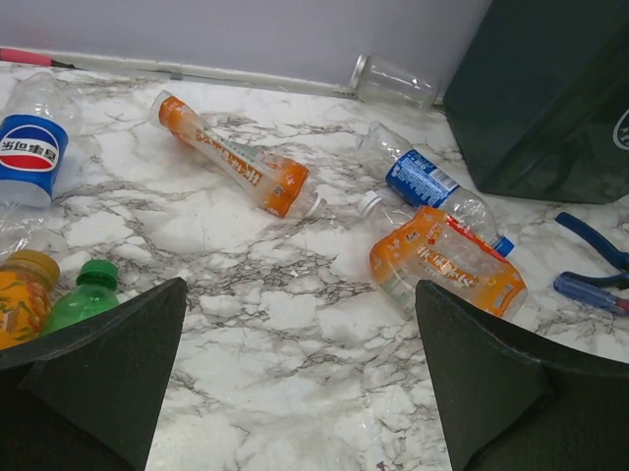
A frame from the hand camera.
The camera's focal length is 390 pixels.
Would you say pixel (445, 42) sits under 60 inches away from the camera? yes
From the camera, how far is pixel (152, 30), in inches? From the lens, pixel (152, 30) is about 20 inches away.
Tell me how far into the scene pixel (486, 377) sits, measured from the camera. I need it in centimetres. In camera coordinates, pixel (486, 377) has a depth of 9 centimetres.
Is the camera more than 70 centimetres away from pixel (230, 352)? no
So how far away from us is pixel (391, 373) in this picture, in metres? Looking through the camera, pixel (391, 373) is about 0.38 metres away.
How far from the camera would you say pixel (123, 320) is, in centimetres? Measured from the camera, pixel (123, 320) is 10 centimetres away.
